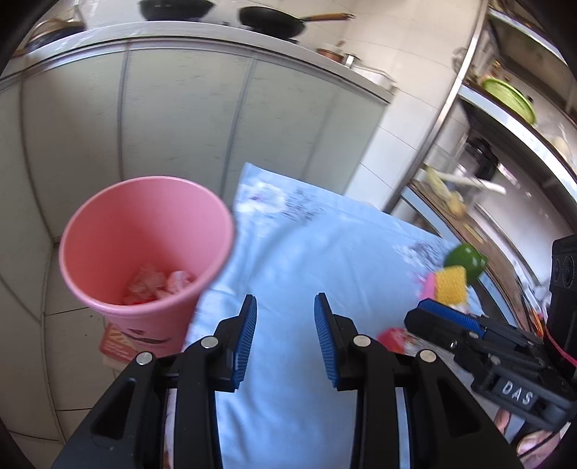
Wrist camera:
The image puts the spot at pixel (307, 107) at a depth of 30 inches.
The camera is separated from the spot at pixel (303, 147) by 36 inches.
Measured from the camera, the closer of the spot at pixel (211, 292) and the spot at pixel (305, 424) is the spot at pixel (305, 424).
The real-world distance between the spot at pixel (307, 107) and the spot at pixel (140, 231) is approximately 30 inches.
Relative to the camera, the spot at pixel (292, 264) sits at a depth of 11 inches.
